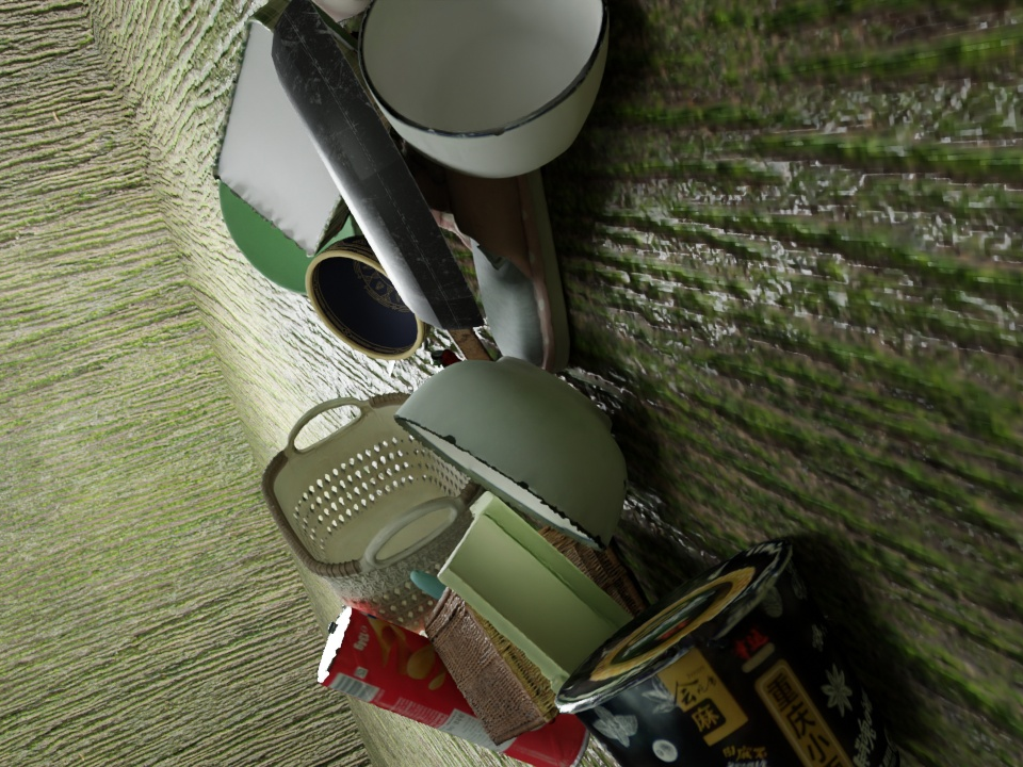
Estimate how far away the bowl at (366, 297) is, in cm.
82.3
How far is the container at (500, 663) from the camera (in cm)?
73.2
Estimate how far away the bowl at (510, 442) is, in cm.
60.5
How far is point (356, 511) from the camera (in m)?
0.852
